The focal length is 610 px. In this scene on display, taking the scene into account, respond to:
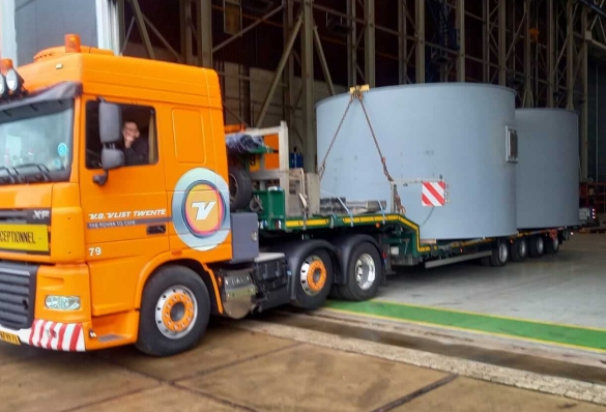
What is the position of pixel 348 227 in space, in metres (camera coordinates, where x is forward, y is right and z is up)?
(9.32, 0.69, -0.33)

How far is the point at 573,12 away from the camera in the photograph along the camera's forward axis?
3573 centimetres

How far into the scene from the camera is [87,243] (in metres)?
5.47

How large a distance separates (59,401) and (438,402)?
3.16m

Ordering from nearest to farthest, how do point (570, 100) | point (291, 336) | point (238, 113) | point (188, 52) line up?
point (291, 336) < point (188, 52) < point (238, 113) < point (570, 100)

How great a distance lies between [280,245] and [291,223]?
2.01 feet

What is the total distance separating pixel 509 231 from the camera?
38.0ft

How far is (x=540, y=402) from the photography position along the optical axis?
16.2ft

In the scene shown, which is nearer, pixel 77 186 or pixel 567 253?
pixel 77 186

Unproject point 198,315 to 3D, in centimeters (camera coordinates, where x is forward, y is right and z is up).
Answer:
(652, -113, -118)

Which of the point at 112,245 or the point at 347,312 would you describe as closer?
the point at 112,245

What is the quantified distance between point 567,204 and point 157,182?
1187cm

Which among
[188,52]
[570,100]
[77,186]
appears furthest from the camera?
[570,100]

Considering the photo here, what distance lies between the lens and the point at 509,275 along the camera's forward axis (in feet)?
40.4

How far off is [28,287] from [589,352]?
5.69 meters

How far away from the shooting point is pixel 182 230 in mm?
6389

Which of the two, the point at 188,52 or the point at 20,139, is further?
the point at 188,52

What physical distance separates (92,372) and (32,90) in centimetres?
287

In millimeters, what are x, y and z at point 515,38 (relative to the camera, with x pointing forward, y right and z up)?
(31194, 10581, 8341)

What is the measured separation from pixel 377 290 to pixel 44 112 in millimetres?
6130

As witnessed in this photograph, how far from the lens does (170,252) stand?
624 cm

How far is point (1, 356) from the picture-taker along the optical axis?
6495 mm

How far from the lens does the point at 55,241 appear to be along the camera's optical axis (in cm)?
527
